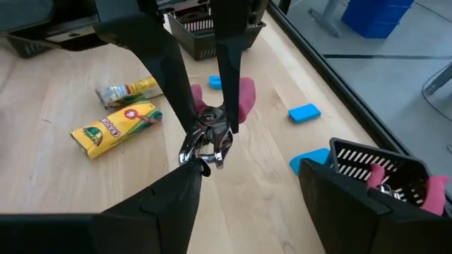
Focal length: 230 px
To reach the horizontal middle of the picture, the blue eraser at (x=306, y=112) must slide left.
In this picture, the yellow-and-green crayon box at (x=99, y=136) is positioned, with respect to the blue eraser at (x=306, y=112), to the left.
